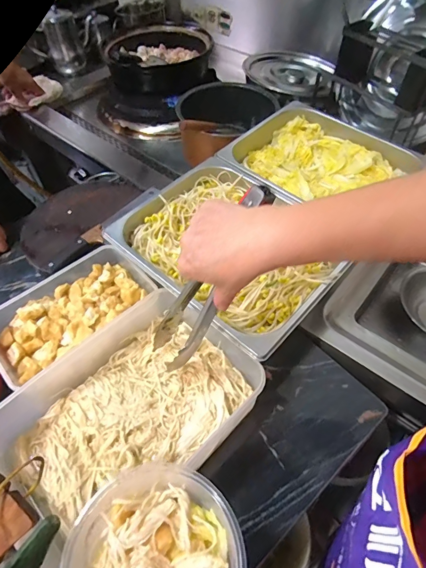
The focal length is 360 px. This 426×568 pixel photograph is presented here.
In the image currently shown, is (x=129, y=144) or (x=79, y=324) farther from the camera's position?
(x=129, y=144)

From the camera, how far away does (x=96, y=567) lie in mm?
307

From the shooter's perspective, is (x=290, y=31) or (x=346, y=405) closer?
(x=346, y=405)

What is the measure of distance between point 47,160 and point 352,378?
45.97 inches

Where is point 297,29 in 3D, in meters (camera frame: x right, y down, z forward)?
(0.283, -0.850, 1.218)

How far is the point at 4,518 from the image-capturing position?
0.263 meters

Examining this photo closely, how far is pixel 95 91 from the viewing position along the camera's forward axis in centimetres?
133.9

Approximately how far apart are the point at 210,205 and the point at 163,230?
281mm

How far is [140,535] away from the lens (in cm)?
30.8

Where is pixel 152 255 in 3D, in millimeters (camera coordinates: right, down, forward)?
(-96, -45, 578)

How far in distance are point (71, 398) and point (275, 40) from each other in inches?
52.80

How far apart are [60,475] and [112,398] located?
10.7cm

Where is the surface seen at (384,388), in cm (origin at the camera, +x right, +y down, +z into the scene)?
(26.1, 15.9, 55.4)

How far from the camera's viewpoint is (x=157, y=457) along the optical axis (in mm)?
465

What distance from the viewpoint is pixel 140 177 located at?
871 mm

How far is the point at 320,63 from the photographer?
1.086 metres

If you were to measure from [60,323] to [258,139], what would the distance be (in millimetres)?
555

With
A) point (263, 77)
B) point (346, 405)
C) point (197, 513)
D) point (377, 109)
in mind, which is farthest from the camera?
point (263, 77)

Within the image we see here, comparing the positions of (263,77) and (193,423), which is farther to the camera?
(263,77)

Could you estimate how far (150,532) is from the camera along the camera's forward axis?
31.0cm

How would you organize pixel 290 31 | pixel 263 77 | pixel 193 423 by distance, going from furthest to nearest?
pixel 290 31 → pixel 263 77 → pixel 193 423

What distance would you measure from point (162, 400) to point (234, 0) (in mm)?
1375

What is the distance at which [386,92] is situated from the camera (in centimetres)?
82.1
